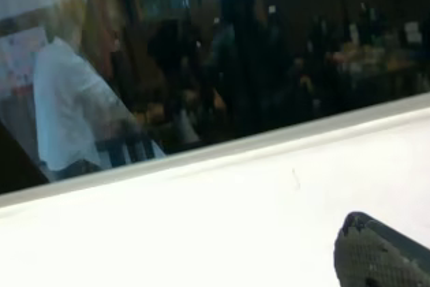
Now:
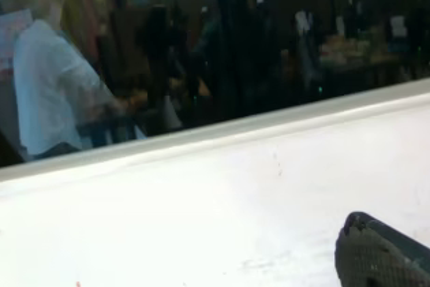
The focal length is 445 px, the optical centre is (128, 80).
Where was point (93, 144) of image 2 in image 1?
[111, 159]
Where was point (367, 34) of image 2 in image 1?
[382, 41]
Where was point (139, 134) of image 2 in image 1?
[157, 150]
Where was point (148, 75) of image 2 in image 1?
[162, 88]
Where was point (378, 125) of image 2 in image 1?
[397, 131]
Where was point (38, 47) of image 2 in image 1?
[56, 67]
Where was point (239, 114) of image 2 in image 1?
[256, 125]
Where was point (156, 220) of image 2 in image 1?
[178, 233]
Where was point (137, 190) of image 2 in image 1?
[158, 204]
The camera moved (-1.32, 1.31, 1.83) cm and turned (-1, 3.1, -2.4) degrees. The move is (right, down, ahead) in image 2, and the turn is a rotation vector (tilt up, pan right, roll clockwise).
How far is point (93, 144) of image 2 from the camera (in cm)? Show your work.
Same point in image 1: (111, 159)
Lens distortion: small
Corrected for the turn = (111, 159) rotated by (1, -3.1, 2.4) degrees = (84, 150)
Disparity in x = 84 - 93 = -9 px, too small to triangulate
Depth by eye ~ 72.5 cm
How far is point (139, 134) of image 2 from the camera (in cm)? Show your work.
Same point in image 1: (157, 150)
Lens distortion: small
Corrected for the turn = (157, 150) rotated by (1, -3.1, 2.4) degrees = (130, 143)
Disparity in x = 130 - 139 = -9 px, too small to triangulate
Depth by eye ~ 71.7 cm
